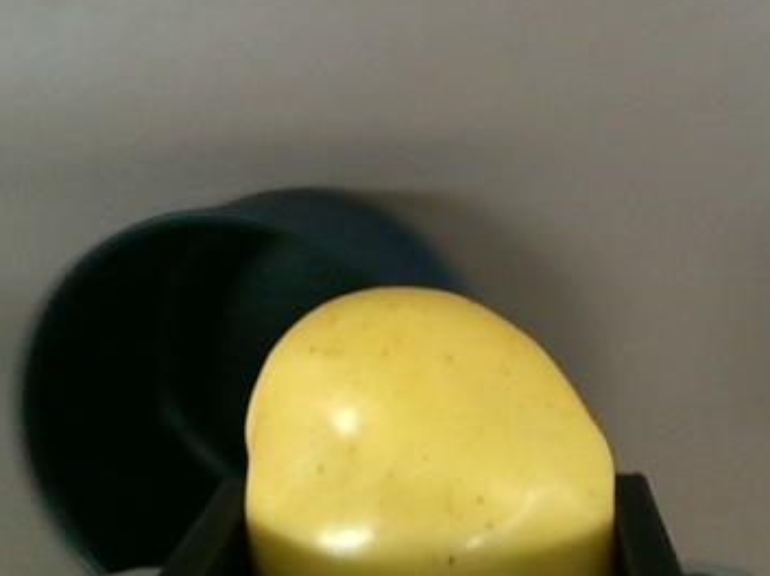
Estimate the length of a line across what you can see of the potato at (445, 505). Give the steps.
Real size ≈ 6.2 cm
Endpoints: (245, 505), (614, 505)
Apparent size = 614 − 245 = 369 px
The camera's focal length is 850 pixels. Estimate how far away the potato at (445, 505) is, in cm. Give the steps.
Depth = focal length × real size ÷ apparent size = 850 × 6.2 ÷ 369 = 14.3 cm
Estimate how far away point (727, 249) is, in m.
0.342
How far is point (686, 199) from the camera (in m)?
0.342
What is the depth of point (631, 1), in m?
0.332
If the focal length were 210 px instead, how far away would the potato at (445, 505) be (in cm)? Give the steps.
Depth = focal length × real size ÷ apparent size = 210 × 6.2 ÷ 369 = 3.5 cm
